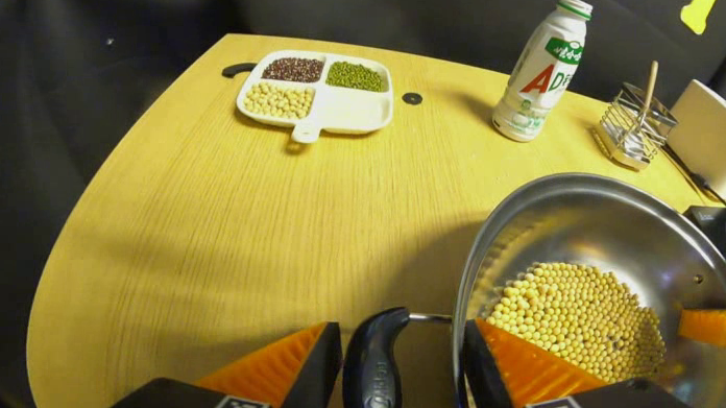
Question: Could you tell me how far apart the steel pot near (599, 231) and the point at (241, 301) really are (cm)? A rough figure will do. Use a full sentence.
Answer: Between the steel pot near (599, 231) and the point at (241, 301), the distance is 26cm.

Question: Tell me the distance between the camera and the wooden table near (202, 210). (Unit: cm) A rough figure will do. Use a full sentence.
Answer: The range from the camera to the wooden table near (202, 210) is 22cm.

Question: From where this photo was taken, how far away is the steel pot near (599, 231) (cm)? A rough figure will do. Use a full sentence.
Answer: From the lens, the steel pot near (599, 231) is about 21cm away.

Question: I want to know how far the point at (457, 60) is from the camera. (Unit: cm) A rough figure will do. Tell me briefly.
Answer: The point at (457, 60) lies at roughly 56cm from the camera.

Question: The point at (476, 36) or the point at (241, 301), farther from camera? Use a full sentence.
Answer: Looking at the point at (476, 36) and the point at (241, 301), the one further back is the point at (476, 36).

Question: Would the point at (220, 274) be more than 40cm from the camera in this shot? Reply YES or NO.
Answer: NO

